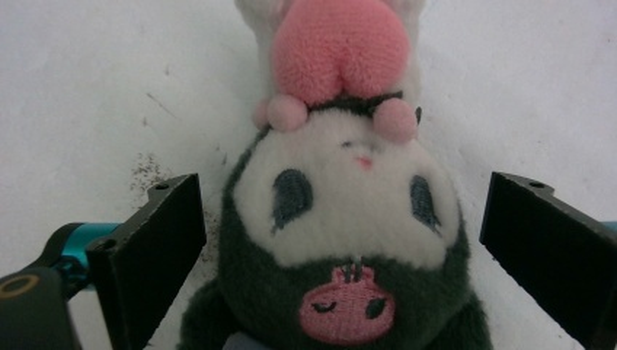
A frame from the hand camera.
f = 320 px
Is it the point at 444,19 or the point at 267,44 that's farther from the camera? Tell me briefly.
The point at 444,19 is the more distant one.
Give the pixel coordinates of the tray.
I can't spot any tray.
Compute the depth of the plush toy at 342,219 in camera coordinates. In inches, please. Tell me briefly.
Close to 2.3in.
